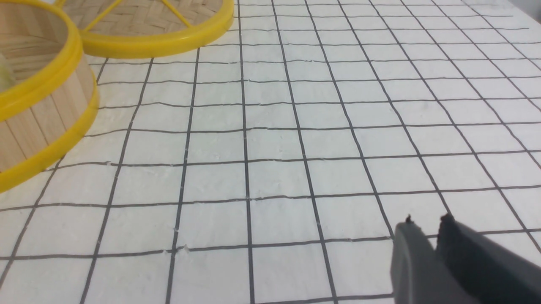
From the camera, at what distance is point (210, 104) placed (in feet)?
1.21

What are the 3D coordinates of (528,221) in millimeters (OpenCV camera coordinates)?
(179, 44, 275)

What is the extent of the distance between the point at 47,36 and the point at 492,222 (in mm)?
436

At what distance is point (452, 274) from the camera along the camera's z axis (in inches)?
3.72

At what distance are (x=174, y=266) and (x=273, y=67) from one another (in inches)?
10.14

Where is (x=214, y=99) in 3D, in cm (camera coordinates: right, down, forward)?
(-6.3, -5.8, 37.3)

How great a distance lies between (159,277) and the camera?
0.23 m

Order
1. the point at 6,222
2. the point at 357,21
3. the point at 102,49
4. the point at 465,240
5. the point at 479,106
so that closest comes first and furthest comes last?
the point at 465,240
the point at 6,222
the point at 479,106
the point at 102,49
the point at 357,21

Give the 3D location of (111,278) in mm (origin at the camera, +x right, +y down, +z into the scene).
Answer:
(-100, 72, 231)

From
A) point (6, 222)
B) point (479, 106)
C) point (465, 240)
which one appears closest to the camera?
point (465, 240)

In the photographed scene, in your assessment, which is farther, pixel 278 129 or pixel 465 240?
pixel 278 129

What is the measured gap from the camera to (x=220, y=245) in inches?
9.85

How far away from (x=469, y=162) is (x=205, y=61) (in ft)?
0.94

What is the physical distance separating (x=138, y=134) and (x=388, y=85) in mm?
254

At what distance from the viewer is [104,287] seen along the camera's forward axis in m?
0.23

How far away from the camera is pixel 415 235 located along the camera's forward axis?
0.328 ft

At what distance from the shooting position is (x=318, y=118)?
0.36 metres

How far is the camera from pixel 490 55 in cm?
46.4

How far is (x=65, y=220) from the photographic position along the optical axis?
261 millimetres

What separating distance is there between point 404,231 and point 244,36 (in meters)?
0.42

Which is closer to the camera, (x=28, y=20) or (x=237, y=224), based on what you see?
(x=237, y=224)

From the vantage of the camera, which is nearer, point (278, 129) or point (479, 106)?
point (278, 129)

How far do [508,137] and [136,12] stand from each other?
41.2 centimetres
